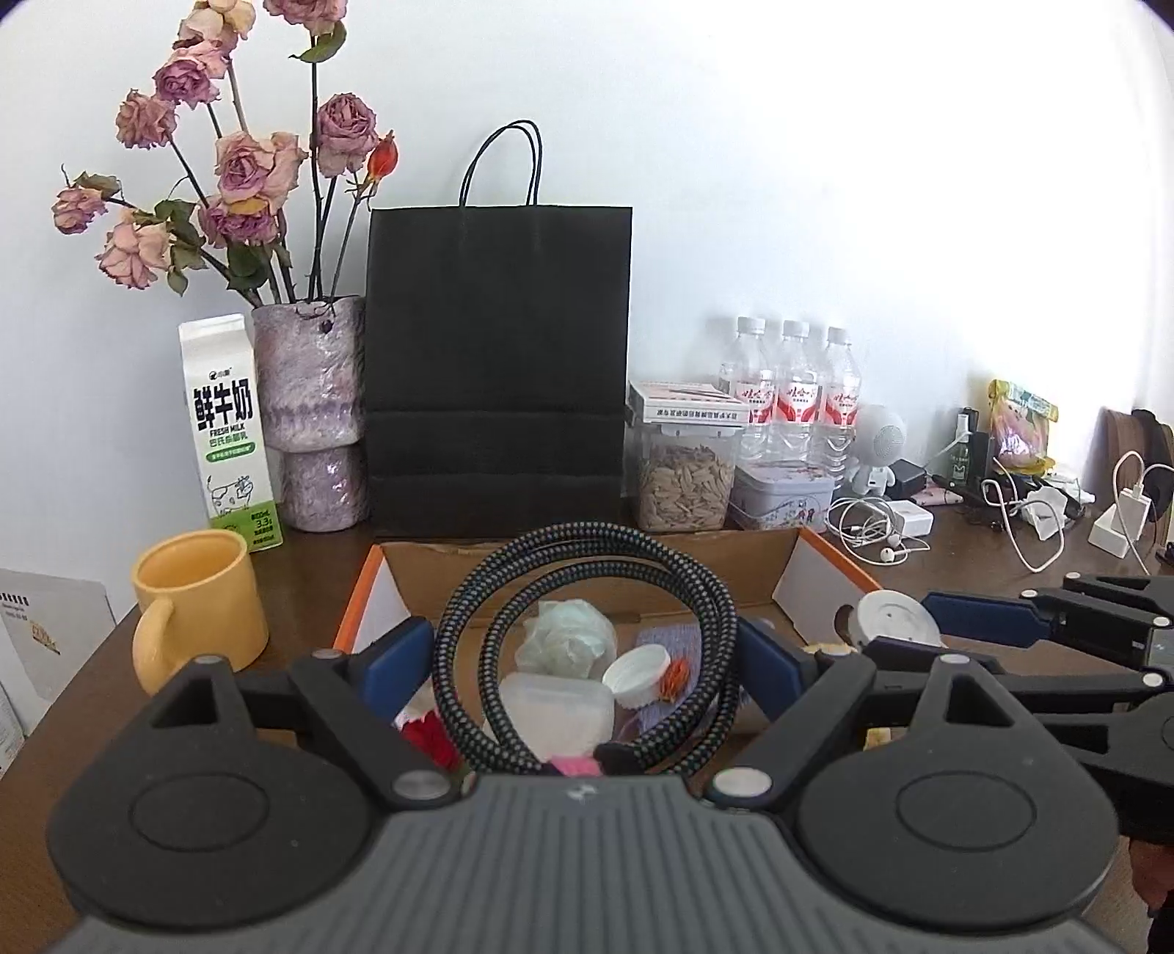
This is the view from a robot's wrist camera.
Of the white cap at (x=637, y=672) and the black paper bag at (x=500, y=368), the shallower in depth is the white cap.
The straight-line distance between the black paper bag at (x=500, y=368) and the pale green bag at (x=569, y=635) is 0.284 metres.
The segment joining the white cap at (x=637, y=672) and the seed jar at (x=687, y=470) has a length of 0.290 metres.
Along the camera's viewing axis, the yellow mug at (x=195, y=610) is 0.280 metres out.
